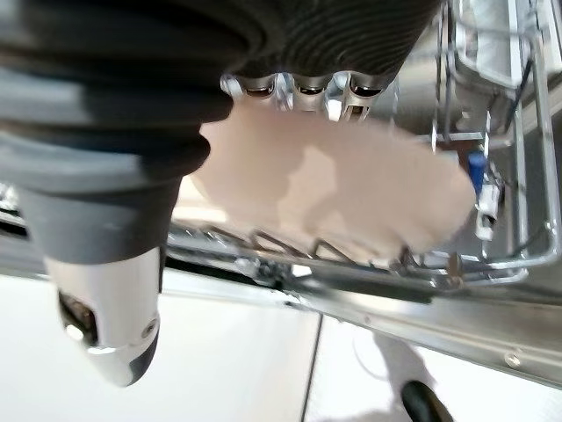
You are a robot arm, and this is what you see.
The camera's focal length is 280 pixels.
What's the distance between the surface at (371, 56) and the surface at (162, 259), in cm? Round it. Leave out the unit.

8

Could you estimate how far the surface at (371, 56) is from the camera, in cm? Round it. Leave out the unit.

8

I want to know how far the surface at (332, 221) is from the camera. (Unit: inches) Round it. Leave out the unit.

6

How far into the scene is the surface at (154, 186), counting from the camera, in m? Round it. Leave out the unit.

0.06

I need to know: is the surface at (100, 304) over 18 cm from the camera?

no

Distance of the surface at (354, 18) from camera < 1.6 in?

no

